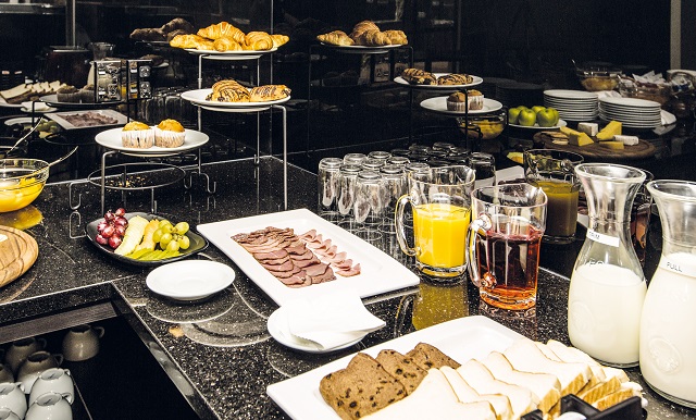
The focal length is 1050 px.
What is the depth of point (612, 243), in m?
1.455
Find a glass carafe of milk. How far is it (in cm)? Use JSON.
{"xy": [607, 270], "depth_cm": 146.6}
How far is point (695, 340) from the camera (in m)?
1.349
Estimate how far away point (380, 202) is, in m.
1.973
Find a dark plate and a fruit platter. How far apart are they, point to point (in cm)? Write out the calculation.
Dark plate: at (185, 254), depth ≈ 183.4 cm
Fruit platter: at (144, 237), depth ≈ 189.1 cm
Offset across the image ≈ 8.8 cm
Depth offset = 189.1 - 183.4 = 5.7 cm
Straight-line distance = √(offset across the image² + depth offset²) = √(8.8² + 5.7²) = 10.5 cm
